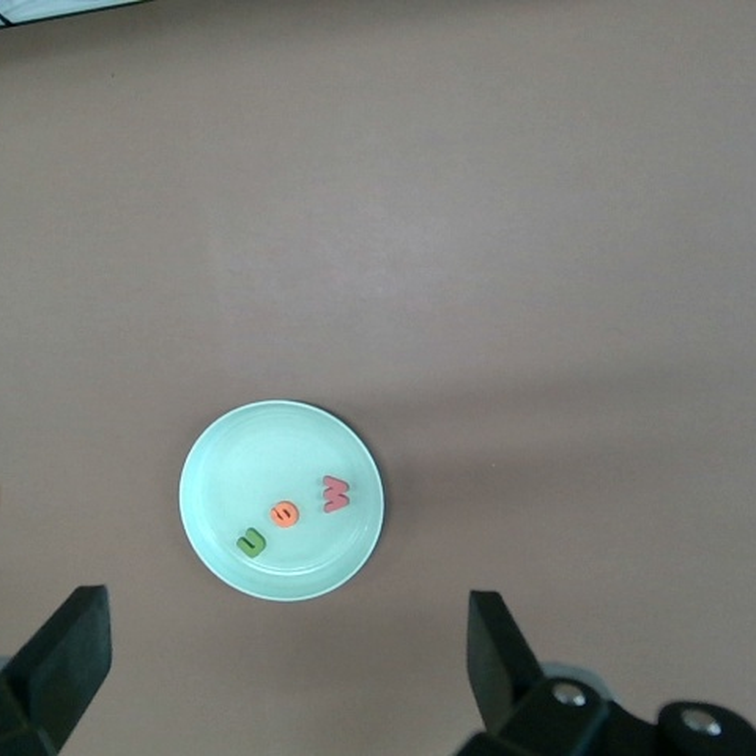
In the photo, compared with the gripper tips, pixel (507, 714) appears lower.
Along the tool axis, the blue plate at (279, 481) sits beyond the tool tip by 17.0 inches.
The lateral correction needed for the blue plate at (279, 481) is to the left.
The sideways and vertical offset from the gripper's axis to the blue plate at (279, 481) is 1.6 inches to the left and 3.5 inches down.
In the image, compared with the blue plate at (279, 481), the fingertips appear lower.
